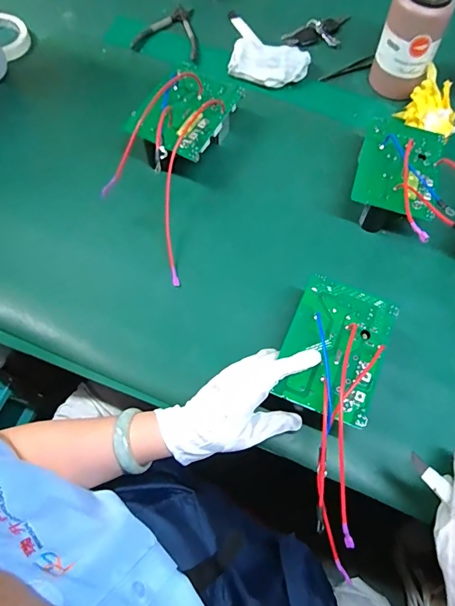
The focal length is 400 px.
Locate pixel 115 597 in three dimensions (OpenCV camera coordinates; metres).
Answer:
(-0.082, 0.224, 0.293)

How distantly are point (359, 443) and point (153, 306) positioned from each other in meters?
0.30

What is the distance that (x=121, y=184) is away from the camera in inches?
23.81

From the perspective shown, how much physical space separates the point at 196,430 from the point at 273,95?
55.9cm

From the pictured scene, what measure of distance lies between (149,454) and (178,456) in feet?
0.10

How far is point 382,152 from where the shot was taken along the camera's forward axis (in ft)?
1.85

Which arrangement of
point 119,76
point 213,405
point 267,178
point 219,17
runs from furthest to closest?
point 219,17
point 119,76
point 267,178
point 213,405

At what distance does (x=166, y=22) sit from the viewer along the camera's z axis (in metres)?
0.76

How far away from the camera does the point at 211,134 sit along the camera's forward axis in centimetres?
58.3

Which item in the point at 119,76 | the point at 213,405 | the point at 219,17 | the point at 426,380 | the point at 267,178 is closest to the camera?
the point at 213,405

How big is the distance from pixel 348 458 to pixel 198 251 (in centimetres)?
32.4

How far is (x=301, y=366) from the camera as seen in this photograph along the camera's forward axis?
1.360ft

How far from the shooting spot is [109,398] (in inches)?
22.69

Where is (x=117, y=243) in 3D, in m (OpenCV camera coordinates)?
(-0.145, -0.074, 0.585)

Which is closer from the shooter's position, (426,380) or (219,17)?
(426,380)

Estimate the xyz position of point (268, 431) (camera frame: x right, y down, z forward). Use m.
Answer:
(0.047, 0.142, 0.419)

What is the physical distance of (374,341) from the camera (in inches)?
17.35

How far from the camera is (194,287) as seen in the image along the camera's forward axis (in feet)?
1.75

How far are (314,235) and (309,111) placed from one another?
0.24 m

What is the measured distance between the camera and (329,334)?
0.44m

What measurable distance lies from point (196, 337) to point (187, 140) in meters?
0.26

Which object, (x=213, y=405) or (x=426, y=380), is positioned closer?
(x=213, y=405)
